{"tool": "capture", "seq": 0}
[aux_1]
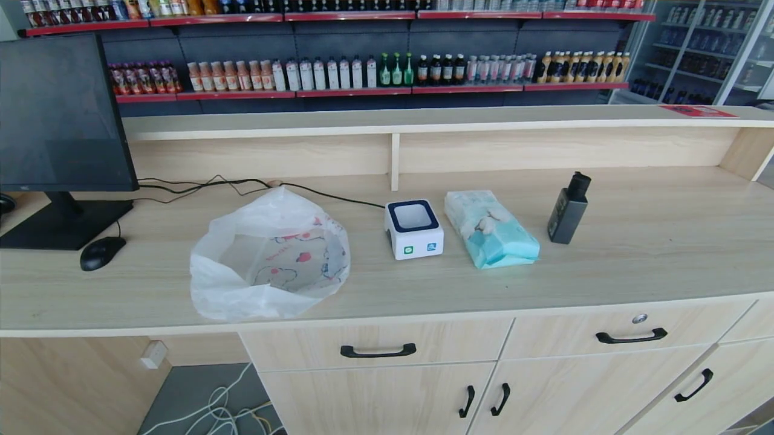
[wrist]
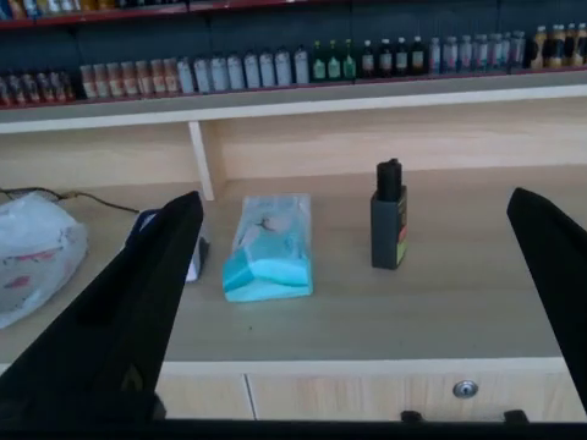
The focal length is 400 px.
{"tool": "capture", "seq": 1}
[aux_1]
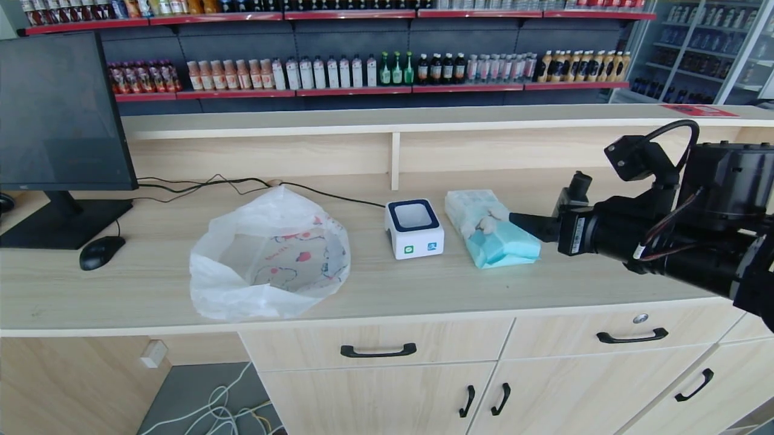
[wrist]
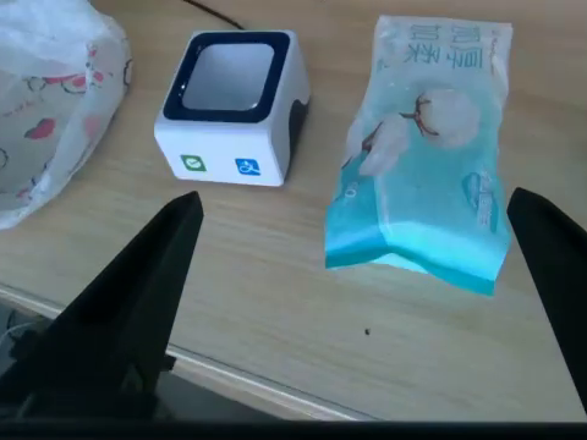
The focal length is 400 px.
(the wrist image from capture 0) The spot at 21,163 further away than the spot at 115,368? yes
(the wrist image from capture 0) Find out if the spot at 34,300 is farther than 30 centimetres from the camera yes
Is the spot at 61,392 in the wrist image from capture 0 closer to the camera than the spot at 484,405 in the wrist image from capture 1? yes
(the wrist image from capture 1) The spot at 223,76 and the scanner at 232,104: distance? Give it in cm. 3.1 centimetres
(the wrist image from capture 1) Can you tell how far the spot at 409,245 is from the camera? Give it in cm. 21.7 centimetres
